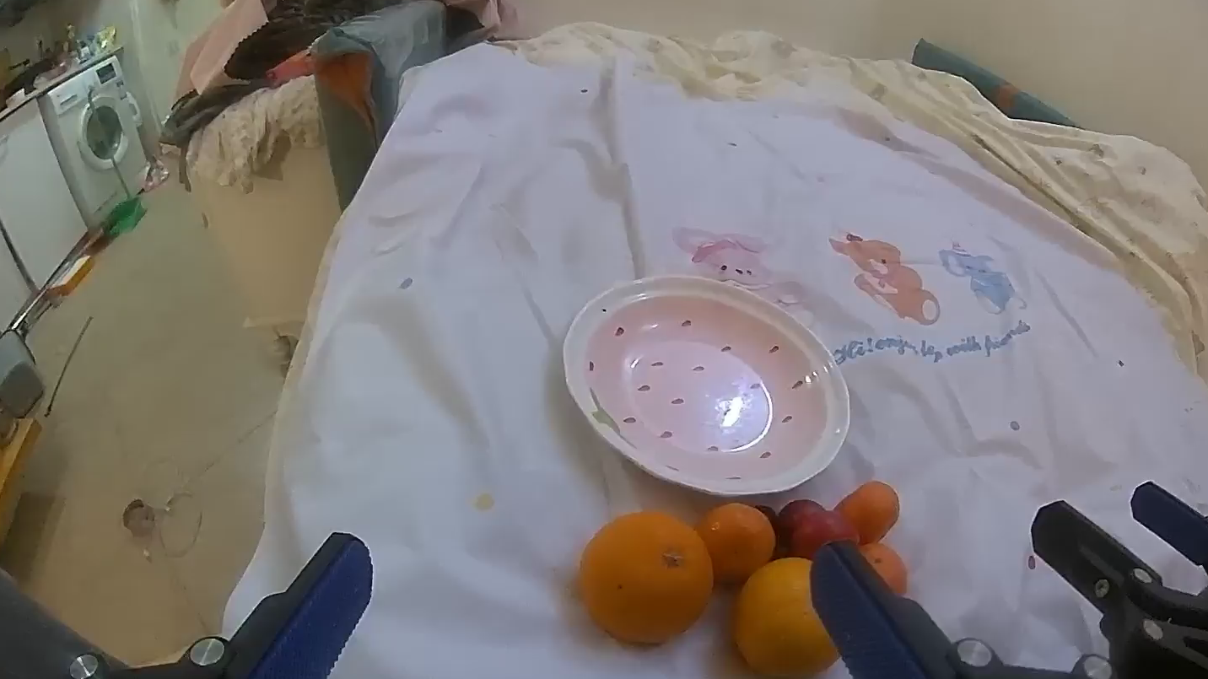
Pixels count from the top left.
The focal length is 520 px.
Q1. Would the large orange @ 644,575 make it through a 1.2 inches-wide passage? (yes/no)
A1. no

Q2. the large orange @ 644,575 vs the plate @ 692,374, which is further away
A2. plate

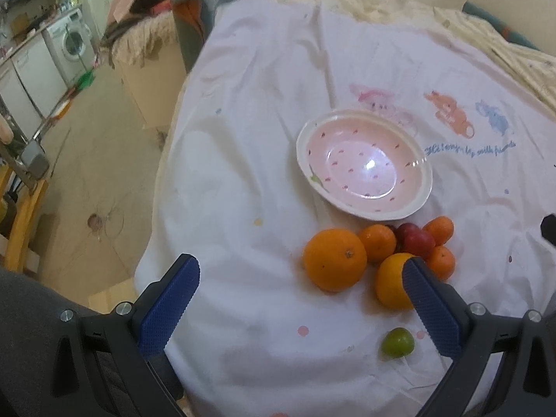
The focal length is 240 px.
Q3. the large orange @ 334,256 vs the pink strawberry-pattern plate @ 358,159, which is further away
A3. pink strawberry-pattern plate

